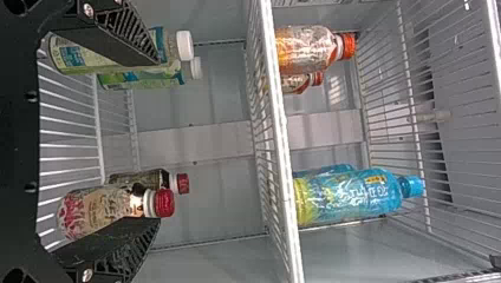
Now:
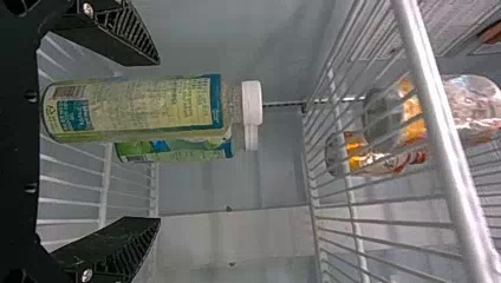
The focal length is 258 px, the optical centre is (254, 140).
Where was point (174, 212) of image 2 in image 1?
[149, 129]
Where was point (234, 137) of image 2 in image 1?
[183, 69]
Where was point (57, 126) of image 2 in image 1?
[62, 63]
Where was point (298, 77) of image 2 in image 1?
[234, 20]
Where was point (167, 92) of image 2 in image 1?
hidden
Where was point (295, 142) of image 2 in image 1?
[241, 72]
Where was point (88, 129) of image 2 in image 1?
[81, 65]
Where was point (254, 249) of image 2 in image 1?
[210, 152]
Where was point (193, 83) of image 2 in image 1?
hidden
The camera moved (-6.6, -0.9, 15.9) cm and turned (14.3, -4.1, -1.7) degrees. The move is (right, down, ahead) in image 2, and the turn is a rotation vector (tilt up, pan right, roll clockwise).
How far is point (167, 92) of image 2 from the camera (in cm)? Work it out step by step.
Match in image 1: hidden, so can't triangulate
Estimated depth ≈ 20.5 cm
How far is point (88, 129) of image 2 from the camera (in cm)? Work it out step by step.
Match in image 1: (81, 65)
Lens distortion: small
Without the rotation = (81, 65) rotated by (-14.3, 4.1, 1.7) degrees = (114, 129)
Shift in x = 114 − 88 = 26 px
Pixels from centre = 114 − 254 = -140 px
Depth = (focal length × move right − pixels from centre × move ahead) ÷ shift = (258 × (-6.6) − (-140) × 15.9) ÷ 26 = (-1702.8 − (-2226)) ÷ 26 = 523.2 ÷ 26 = 20.1 cm
